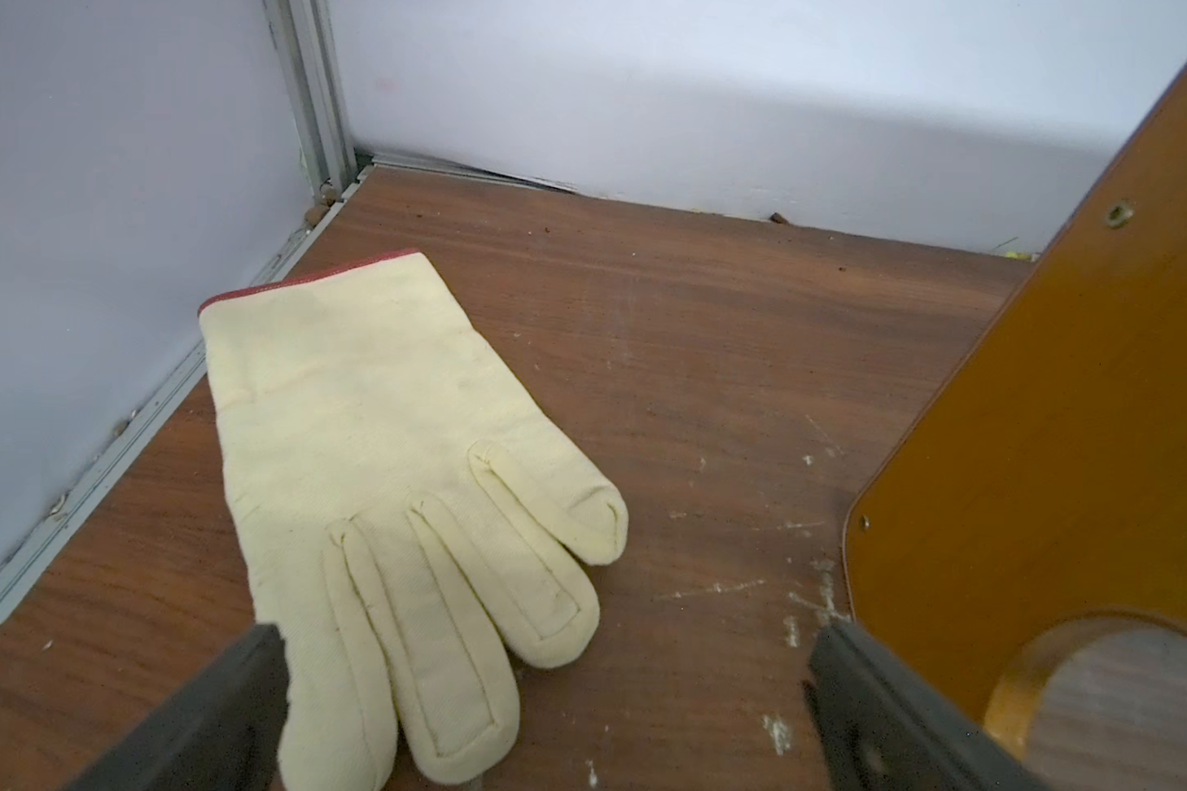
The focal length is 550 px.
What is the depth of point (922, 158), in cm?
39.5
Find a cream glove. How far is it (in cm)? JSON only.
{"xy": [398, 469], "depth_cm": 23.3}
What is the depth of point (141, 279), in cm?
31.4
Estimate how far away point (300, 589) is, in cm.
19.5
